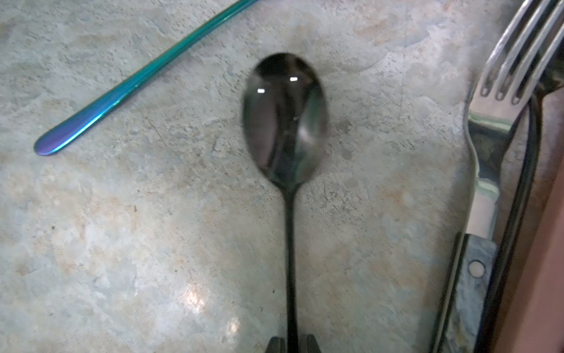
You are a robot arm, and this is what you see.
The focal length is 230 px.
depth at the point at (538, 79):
8.7 centimeters.
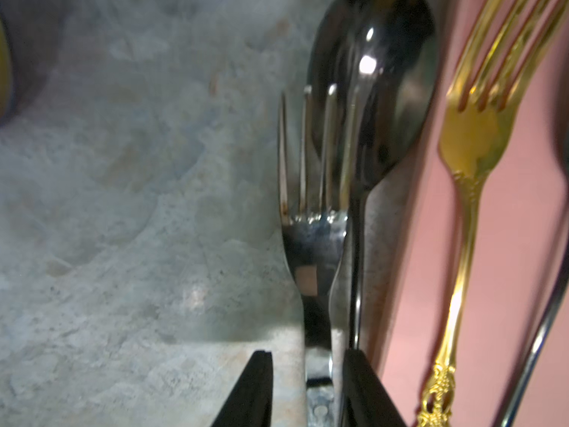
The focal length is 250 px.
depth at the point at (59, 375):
11.0 centimeters.
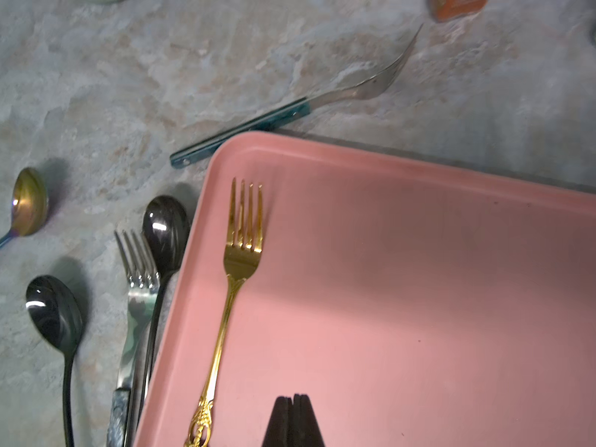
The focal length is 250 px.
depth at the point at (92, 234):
17.9 centimeters.
